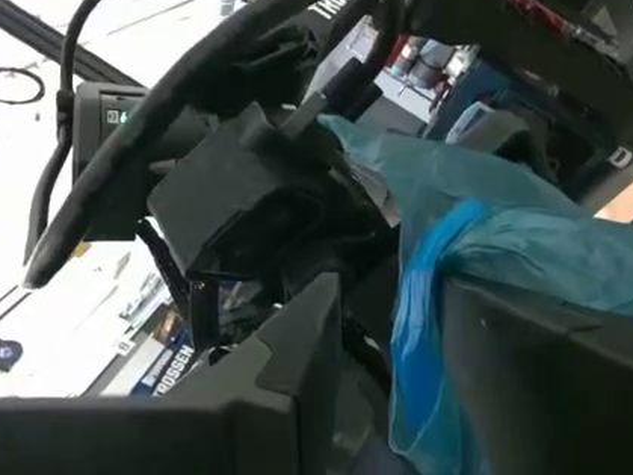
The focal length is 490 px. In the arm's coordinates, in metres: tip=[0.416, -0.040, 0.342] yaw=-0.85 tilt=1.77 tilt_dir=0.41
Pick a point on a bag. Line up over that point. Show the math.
Bag: at (437, 271)
Spot straight below the gripper: (386, 289)
Offset right in the image ~ 0.009 m
Offset up in the image ~ -0.009 m, ignoring height (the point only appears above the landing spot because of the viewpoint)
Image right, in the arm's axes = (cos(yaw), sin(yaw)) = (cos(-0.85), sin(-0.85)) = (0.660, -0.751)
Image up, in the arm's axes = (-sin(yaw), cos(yaw)) = (0.751, 0.660)
Move = offset right * image right + offset up * image up = 0.009 * (0.660, -0.751) + (-0.009) * (0.751, 0.660) = (-0.001, -0.013) m
Goal = tip + move = (0.416, -0.040) + (-0.001, -0.013) = (0.415, -0.053) m
Length of the move = sqrt((-0.001)**2 + (-0.013)**2) = 0.013 m
Already lined up (within 0.02 m)? 0.013 < 0.02, so yes
